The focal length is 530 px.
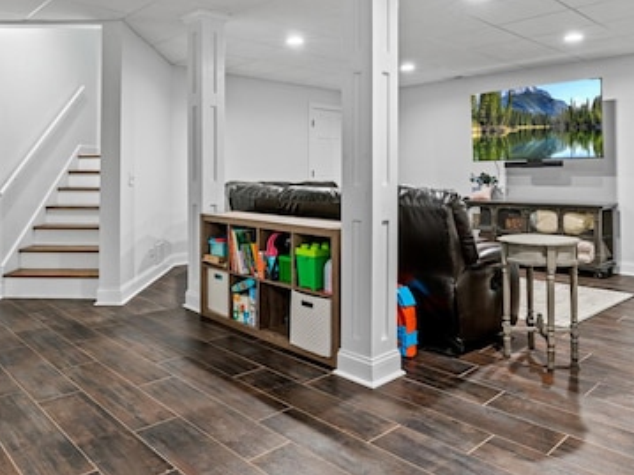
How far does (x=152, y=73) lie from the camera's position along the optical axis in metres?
5.36

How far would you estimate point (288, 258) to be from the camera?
344 centimetres

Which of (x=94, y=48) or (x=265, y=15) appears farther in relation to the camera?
(x=94, y=48)

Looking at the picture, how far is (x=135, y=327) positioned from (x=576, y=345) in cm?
287

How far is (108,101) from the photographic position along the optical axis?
14.2 feet

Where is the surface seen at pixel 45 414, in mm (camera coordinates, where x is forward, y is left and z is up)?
(2476, 1262, -810)

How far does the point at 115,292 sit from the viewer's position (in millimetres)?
4460

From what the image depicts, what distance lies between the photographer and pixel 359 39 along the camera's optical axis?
280cm

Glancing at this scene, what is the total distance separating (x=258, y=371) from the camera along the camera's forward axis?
122 inches

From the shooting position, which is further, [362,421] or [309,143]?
[309,143]

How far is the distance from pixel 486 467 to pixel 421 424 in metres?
0.38

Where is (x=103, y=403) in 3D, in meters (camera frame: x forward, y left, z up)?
(2.61, 1.04, -0.80)

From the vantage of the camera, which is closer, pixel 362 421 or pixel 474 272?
pixel 362 421

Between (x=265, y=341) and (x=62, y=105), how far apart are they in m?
4.01

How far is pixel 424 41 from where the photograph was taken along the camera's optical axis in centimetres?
529

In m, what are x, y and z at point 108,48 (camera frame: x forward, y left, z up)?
(4.31, 1.78, 1.61)

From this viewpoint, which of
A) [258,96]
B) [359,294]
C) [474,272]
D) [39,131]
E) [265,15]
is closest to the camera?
[359,294]

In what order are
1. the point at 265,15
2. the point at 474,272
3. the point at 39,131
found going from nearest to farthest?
the point at 474,272, the point at 265,15, the point at 39,131

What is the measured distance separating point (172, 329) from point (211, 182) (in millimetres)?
1202

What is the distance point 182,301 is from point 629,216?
4.93m

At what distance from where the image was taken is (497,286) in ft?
12.1

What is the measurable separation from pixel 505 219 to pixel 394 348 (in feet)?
13.3

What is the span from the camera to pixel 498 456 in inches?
88.1
